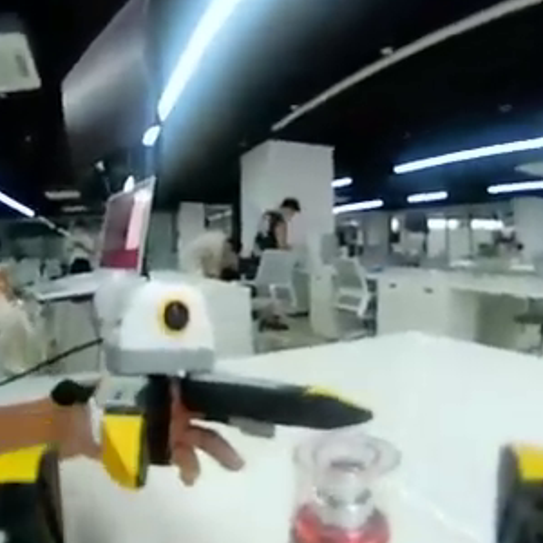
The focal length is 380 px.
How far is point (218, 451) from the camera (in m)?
0.27
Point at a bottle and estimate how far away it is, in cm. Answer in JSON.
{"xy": [339, 538], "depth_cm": 13.3}
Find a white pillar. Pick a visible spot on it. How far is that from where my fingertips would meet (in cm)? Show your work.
Where the fingertips would meet: at (311, 442), depth ≈ 12.8 cm
White pillar: at (277, 169), depth ≈ 505.6 cm
Ahead = object depth - fingertip depth = 505.6 - 12.8 = 492.8 cm
Right of the fingertips ≈ -3.7 cm
Down from the fingertips ≈ -169.4 cm
Distance = sqrt(ahead^2 + right^2 + down^2) = sqrt(492.8^2 + (-3.7)^2 + (-169.4)^2) = 521.1 cm
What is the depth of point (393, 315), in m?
3.07
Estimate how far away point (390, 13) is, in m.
2.22
